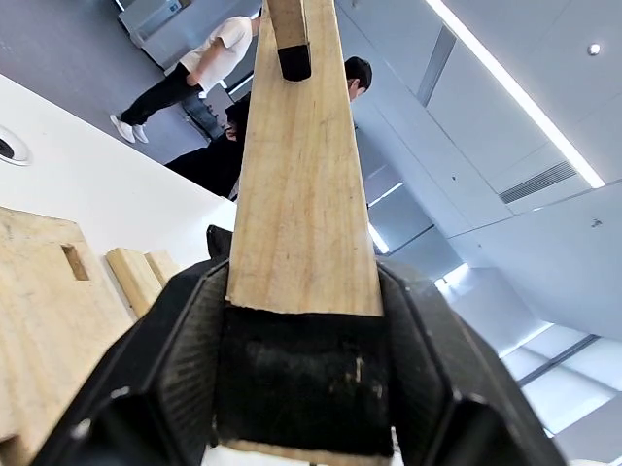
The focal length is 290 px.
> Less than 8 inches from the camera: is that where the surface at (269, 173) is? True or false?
True.
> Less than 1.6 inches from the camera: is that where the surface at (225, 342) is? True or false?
False.
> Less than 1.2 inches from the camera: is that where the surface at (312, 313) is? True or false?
False.
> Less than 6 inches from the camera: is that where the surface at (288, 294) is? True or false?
True.
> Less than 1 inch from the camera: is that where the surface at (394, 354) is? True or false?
False.
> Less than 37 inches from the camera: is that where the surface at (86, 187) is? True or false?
True.
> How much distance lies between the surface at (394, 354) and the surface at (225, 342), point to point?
roughly 1.6 inches
